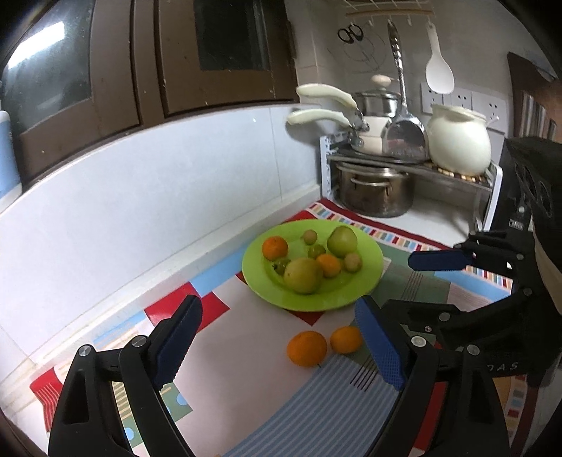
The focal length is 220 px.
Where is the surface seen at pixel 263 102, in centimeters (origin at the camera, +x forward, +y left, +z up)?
(41.4, 3.2, 30.4)

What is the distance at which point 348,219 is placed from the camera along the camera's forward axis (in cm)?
44.8

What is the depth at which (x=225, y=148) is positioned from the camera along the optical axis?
318 mm

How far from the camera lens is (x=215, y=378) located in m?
0.195

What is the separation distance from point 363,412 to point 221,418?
13.9 cm

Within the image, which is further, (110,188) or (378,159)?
(378,159)

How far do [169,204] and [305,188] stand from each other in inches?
12.64

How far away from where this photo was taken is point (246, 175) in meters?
0.367

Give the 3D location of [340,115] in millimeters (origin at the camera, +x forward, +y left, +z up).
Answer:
(375, -126, 250)

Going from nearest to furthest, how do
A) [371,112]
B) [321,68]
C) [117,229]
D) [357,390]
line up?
[357,390], [117,229], [371,112], [321,68]

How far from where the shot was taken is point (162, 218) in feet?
0.902

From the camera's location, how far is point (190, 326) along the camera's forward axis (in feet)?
0.304

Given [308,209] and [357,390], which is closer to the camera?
[357,390]

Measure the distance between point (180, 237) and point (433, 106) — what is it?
51.8cm

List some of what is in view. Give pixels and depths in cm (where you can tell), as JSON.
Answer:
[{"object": "green plate", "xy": [369, 278], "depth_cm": 27.8}, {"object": "white jug", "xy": [458, 142]}, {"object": "steel pot", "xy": [374, 193], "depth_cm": 41.3}, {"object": "metal rack", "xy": [411, 169], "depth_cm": 34.4}]

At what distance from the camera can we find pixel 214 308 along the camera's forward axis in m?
0.285

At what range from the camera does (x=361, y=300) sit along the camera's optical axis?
104 millimetres

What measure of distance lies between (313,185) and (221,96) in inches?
11.87
